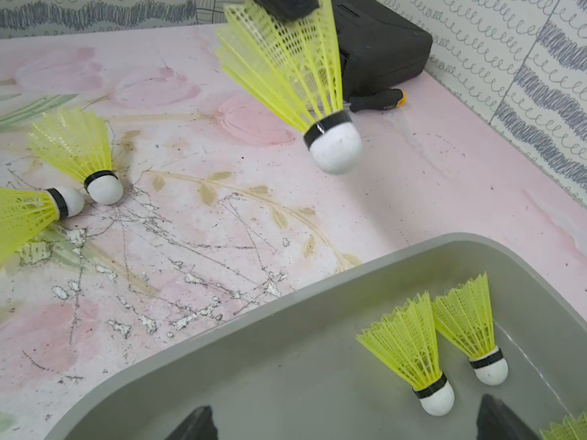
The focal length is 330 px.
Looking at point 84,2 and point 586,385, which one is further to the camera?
point 84,2

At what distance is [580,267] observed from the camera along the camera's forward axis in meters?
0.330

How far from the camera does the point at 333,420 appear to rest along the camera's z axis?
0.233 meters

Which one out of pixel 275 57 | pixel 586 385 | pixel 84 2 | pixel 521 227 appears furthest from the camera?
pixel 84 2

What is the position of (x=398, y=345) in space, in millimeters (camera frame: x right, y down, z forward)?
(74, 83, 222)

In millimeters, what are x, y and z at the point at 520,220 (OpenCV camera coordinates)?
(280, 0, 370)

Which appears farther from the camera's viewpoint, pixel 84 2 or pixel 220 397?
pixel 84 2

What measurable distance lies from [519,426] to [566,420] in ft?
0.811

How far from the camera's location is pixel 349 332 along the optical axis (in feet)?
0.884

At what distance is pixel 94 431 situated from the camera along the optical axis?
18.8cm

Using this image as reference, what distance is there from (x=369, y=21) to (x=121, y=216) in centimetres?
43.7

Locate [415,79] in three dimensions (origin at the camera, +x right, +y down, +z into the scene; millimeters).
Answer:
(212, -225, 553)

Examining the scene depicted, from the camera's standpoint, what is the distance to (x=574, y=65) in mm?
391

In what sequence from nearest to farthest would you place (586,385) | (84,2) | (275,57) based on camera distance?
(275,57) < (586,385) < (84,2)

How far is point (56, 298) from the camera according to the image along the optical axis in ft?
0.941

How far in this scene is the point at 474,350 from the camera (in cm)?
24.5

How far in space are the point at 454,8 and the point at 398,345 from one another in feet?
1.805

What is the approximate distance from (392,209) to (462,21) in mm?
374

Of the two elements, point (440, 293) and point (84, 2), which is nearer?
point (440, 293)

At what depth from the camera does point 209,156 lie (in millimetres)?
397

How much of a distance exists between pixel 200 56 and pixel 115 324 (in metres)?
0.393

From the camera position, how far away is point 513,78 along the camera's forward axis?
0.469 m

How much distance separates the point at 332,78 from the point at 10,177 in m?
0.345
